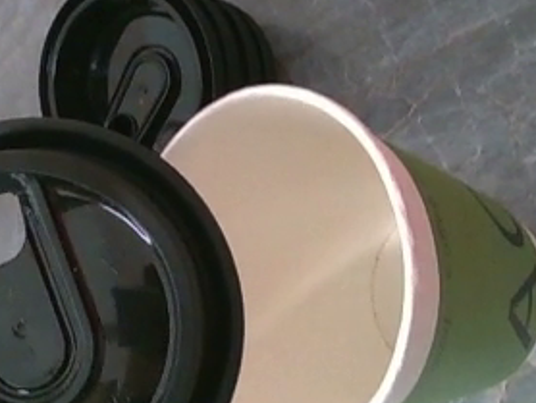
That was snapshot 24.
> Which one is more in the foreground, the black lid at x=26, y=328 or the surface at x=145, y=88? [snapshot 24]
Closer: the black lid at x=26, y=328
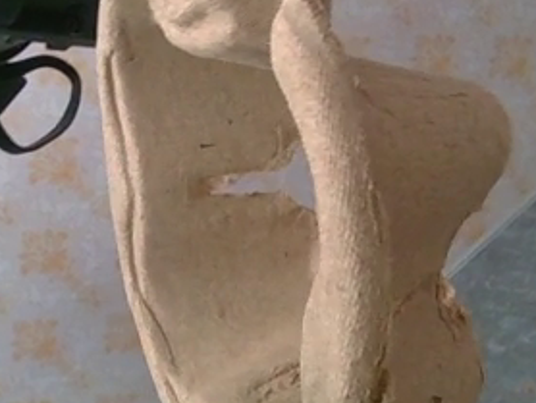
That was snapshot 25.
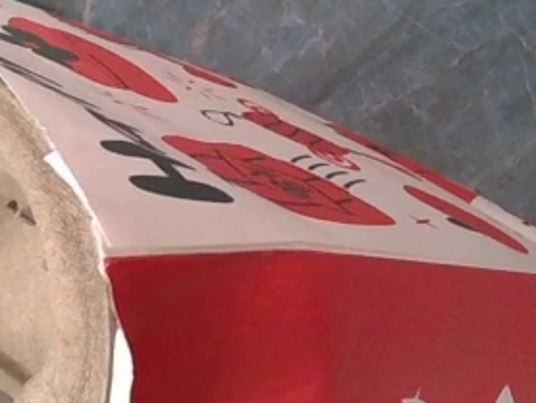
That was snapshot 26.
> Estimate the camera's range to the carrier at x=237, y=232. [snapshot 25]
Close to 0.16 metres.
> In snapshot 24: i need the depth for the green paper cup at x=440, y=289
I'd say 0.16 metres.
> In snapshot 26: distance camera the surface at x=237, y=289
0.11 metres from the camera.
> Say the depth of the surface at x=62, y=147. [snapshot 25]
Maybe 0.71 metres.
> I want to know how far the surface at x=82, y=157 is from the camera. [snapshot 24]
It's 0.15 metres away.
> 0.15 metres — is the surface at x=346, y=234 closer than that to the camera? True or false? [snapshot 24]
False.
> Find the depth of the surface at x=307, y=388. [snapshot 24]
It's about 0.21 metres away.
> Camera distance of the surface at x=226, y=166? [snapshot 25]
Roughly 0.16 metres from the viewpoint.
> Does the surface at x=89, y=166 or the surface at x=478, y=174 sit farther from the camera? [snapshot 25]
The surface at x=89, y=166 is the farther one.
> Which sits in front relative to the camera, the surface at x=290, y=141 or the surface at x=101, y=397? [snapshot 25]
It looks like the surface at x=290, y=141 is nearer.
